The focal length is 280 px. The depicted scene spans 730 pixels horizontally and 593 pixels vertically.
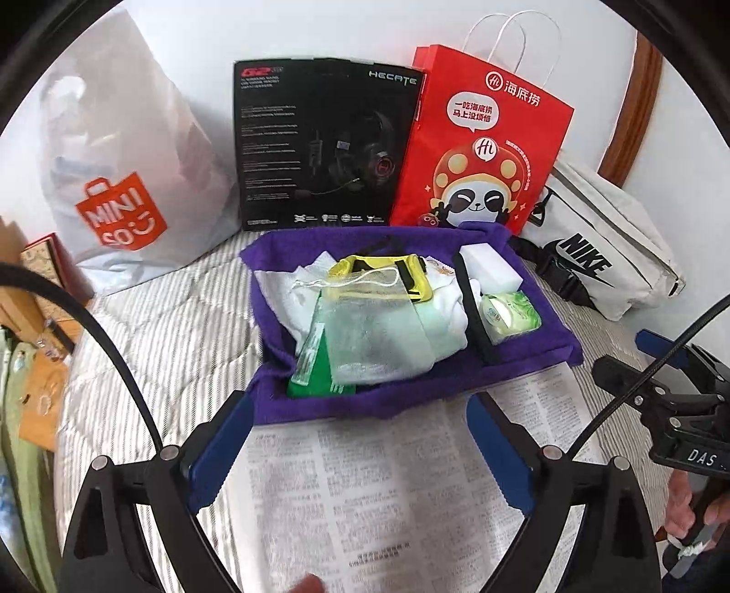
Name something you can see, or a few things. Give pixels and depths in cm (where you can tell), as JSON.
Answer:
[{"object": "Miniso bag", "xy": [128, 182]}, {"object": "red paper bag", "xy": [479, 151], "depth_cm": 29.3}, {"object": "black headset box", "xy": [319, 146], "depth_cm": 27.8}, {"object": "newspaper", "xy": [379, 493], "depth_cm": 18.3}, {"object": "mesh pouch", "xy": [365, 319]}, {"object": "black strap", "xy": [472, 315], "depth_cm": 27.7}]

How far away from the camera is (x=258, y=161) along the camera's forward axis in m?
0.276

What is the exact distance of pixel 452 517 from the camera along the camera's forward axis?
17.3cm

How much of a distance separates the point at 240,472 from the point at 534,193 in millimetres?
506

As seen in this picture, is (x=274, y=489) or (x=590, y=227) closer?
(x=274, y=489)

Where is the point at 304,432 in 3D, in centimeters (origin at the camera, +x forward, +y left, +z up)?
(20.4, 4.5, -9.1)

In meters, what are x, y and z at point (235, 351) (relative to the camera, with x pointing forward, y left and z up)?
(0.245, 0.119, -0.033)

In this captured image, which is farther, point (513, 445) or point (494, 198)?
point (494, 198)

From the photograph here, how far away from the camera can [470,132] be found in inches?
10.85

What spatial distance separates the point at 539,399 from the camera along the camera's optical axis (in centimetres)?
24.6

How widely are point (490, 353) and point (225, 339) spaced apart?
0.892 ft

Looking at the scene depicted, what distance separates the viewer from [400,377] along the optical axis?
22.9cm

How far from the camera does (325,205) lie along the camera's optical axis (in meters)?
0.345

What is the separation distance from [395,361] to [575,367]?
257 millimetres

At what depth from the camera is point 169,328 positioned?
24.7 centimetres

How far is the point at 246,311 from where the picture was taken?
27.6cm

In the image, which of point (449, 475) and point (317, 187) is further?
point (317, 187)

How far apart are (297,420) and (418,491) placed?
112 millimetres
